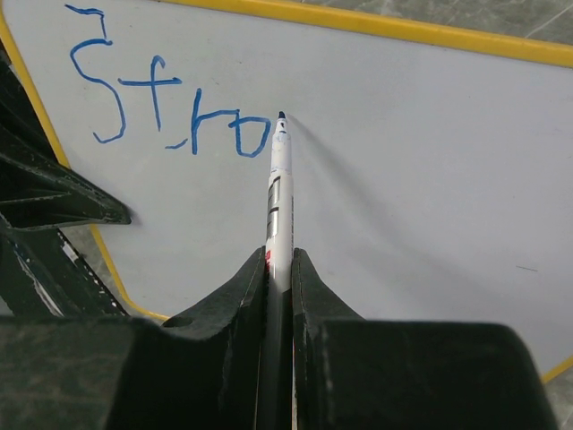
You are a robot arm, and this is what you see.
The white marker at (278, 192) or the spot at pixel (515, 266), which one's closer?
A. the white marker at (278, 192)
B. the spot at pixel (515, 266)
A
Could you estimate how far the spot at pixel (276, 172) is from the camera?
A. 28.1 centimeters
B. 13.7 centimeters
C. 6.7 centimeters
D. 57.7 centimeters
B
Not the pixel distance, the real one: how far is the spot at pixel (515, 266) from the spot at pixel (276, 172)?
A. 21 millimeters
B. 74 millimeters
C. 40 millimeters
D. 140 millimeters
D
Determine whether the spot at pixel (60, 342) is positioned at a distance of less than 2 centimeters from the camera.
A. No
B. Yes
A
